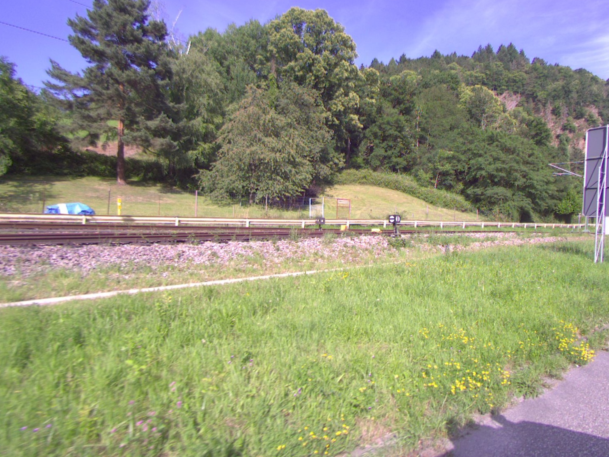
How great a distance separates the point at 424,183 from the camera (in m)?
68.1

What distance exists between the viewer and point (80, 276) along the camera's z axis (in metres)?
6.48

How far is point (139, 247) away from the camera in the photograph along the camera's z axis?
8.64m

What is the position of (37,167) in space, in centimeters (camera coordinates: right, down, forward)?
(-2397, -532, 3785)

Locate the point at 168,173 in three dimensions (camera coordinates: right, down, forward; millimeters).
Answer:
(-14443, -5644, 44184)

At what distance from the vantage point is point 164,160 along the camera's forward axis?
39.9 m

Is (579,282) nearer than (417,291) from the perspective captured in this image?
No

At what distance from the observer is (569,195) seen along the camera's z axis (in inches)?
2759

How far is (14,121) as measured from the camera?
1414 inches

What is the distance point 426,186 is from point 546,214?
24.3m

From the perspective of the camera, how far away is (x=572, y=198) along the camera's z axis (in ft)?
229

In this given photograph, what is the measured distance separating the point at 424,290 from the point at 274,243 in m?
4.95

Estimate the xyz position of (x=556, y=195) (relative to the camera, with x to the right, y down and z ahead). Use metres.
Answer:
(43.57, -5.48, 68.53)

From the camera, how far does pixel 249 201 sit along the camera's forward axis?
132ft

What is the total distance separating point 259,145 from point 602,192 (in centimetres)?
2766

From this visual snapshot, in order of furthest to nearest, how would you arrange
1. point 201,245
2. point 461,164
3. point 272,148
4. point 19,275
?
point 461,164 > point 272,148 > point 201,245 > point 19,275

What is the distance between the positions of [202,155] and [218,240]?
3528 centimetres

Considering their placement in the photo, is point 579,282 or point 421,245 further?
point 421,245

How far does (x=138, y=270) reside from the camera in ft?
24.3

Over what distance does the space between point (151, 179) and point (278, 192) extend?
14.4 metres

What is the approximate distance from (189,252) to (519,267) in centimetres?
808

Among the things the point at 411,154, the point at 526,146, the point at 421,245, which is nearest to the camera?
the point at 421,245

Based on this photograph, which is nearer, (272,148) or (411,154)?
(272,148)
